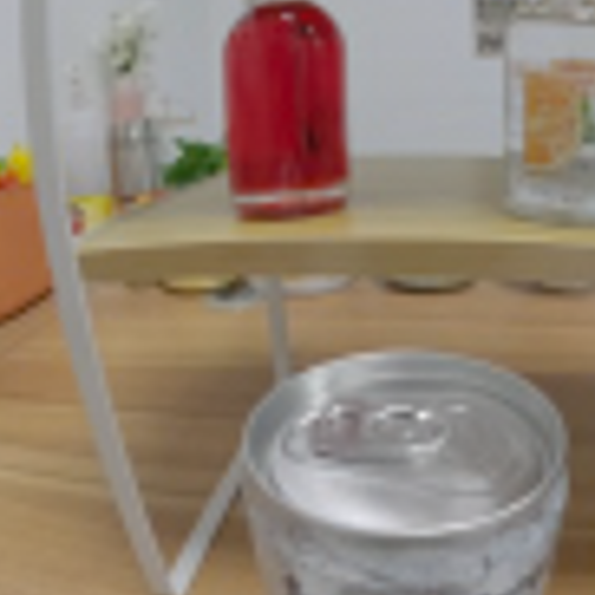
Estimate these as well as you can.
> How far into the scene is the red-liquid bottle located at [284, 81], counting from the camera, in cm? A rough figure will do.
16 cm.
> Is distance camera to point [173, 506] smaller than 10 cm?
No.
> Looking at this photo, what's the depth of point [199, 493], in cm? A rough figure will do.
30 cm.
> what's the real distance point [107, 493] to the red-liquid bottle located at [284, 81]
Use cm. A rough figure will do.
25 cm.
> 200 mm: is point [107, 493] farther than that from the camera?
Yes.
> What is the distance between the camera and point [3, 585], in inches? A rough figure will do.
9 in.
